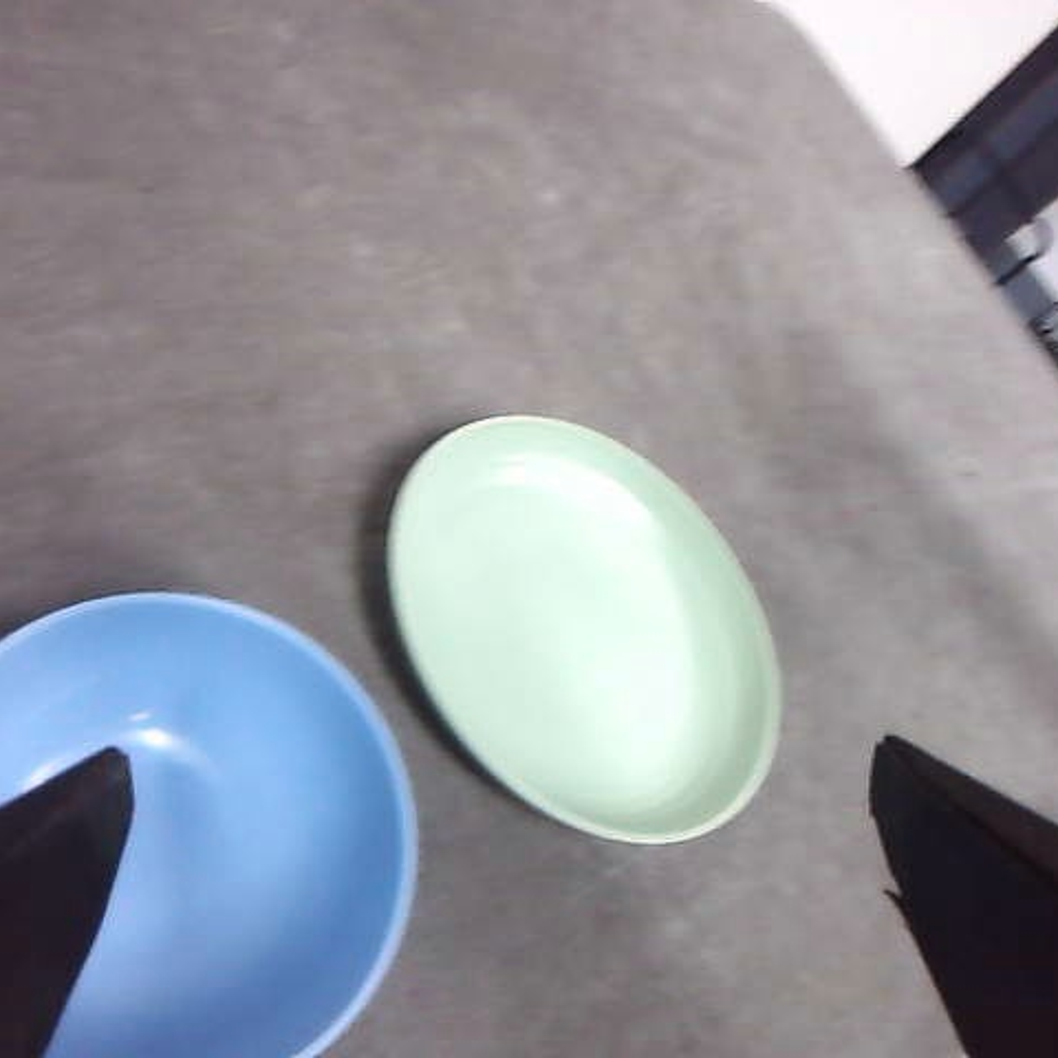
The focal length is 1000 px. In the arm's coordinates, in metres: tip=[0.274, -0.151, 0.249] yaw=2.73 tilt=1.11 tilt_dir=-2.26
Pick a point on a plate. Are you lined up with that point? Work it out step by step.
Plate: at (583, 629)
Spot straight below the gripper: below the image
Offset right in the image ≈ 0.159 m
Offset up in the image ≈ 0.196 m
Image right, in the arm's axes = (cos(yaw), sin(yaw)) = (cos(2.73), sin(2.73)) = (-0.916, 0.400)
Image up, in the arm's axes = (-sin(yaw), cos(yaw)) = (-0.400, -0.916)
Move = offset right × image right + offset up × image up = 0.159 × (-0.916, 0.400) + 0.196 × (-0.400, -0.916) = (-0.224, -0.116) m
New position = tip + move = (0.274, -0.151) + (-0.224, -0.116) = (0.050, -0.267) m
Distance to move = √((-0.224)² + (-0.116)²) = 0.252 m
Lined up (within 0.02 m)? 0.252 ≥ 0.02, so no
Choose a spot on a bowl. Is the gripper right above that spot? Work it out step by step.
Bowl: at (206, 818)
Spot straight below the gripper: below the image
Offset right in the image ≈ 0.008 m
Offset up in the image ≈ 0.078 m
Image right, in the arm's axes = (cos(yaw), sin(yaw)) = (cos(2.73), sin(2.73)) = (-0.916, 0.400)
Image up, in the arm's axes = (-sin(yaw), cos(yaw)) = (-0.400, -0.916)
Move = offset right × image right + offset up × image up = 0.008 × (-0.916, 0.400) + 0.078 × (-0.400, -0.916) = (-0.039, -0.068) m
New position = tip + move = (0.274, -0.151) + (-0.039, -0.068) = (0.235, -0.219) m
Distance to move = √((-0.039)² + (-0.068)²) = 0.078 m
Lined up (within 0.02 m)? 0.078 ≥ 0.02, so no
